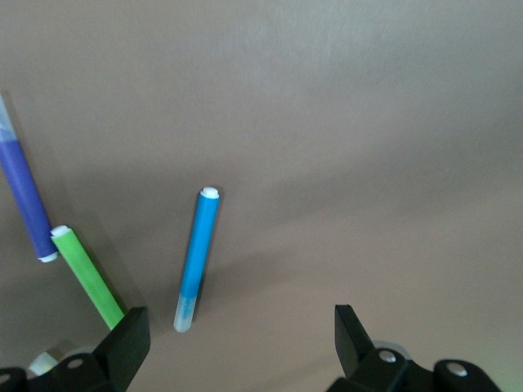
How far do you have to raise or lower the gripper, in its own frame, to point straight at the blue marker at (209, 198)? (Unit: m) -> 0.049 metres up.
If I wanted my jaws lined up with the blue marker at (209, 198), how far would I slide sideways? (Unit: m) -> 0.031 metres to the left.
What's the z-distance of the blue marker at (209, 198) from the camera? (Unit: m) -> 0.251 metres.
